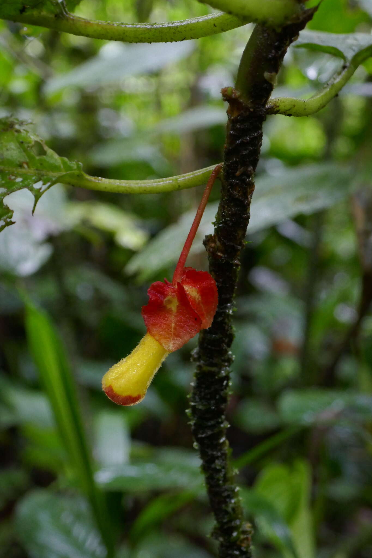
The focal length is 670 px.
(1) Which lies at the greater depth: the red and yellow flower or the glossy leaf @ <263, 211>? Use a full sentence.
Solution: Between the glossy leaf @ <263, 211> and the red and yellow flower, the one that lies farther from the camera is the glossy leaf.
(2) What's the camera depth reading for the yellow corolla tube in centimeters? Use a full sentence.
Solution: The yellow corolla tube appears at a camera distance of 20.6 cm.
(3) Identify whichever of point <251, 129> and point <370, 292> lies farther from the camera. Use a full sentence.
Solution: Comparing point <251, 129> with point <370, 292>, the object at greater depth is point <370, 292>.
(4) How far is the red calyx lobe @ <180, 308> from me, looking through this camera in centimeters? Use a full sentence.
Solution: The distance from the camera to the red calyx lobe @ <180, 308> is 21.0 cm.
